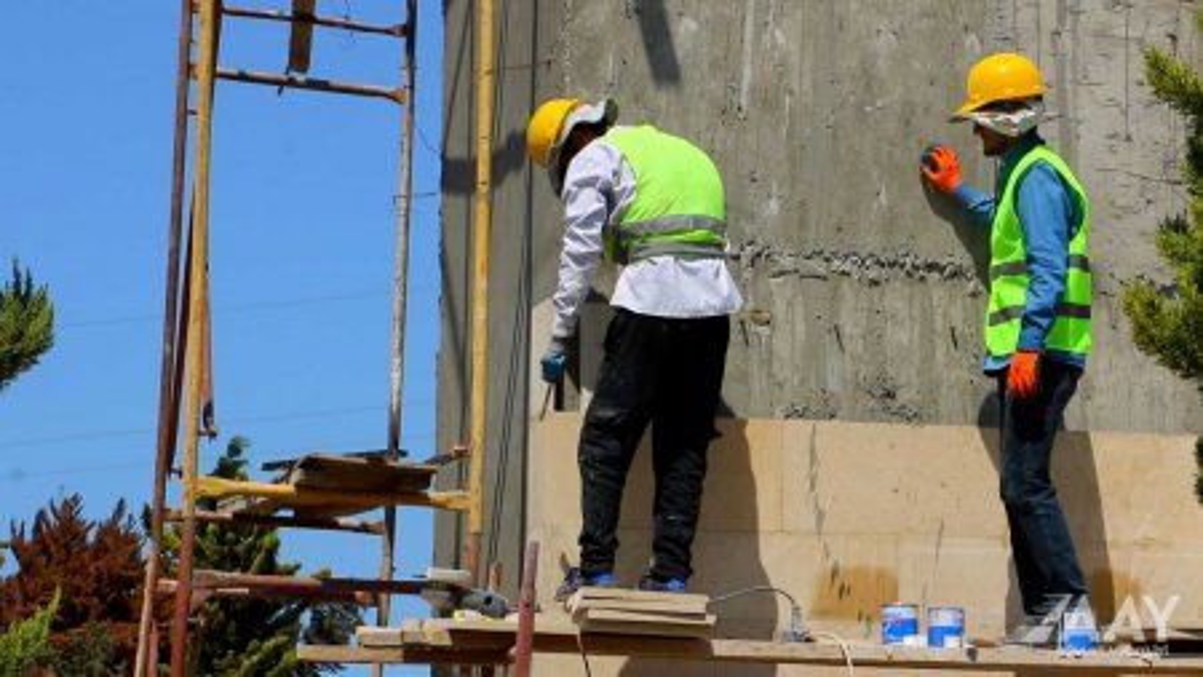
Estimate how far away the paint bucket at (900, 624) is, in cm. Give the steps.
Endpoints: (900, 603), (900, 644)
True size ≈ 13.2 cm
Size in pixels = 644 - 603 = 41 px
Focal length ≈ 2310 px
Distance from the camera = focal length * true size / size in pixels = 2310 * 13.2 / 41 = 743.7 cm
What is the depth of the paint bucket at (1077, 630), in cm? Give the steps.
Endpoints: (1079, 608), (1079, 651)
True size ≈ 14.1 cm
Size in pixels = 651 - 608 = 43 px
Distance from the camera = focal length * true size / size in pixels = 2310 * 14.1 / 43 = 757.5 cm
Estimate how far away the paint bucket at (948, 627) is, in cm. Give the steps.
Endpoints: (946, 606), (946, 648)
True size ≈ 13.2 cm
Size in pixels = 648 - 606 = 42 px
Distance from the camera = focal length * true size / size in pixels = 2310 * 13.2 / 42 = 726.0 cm
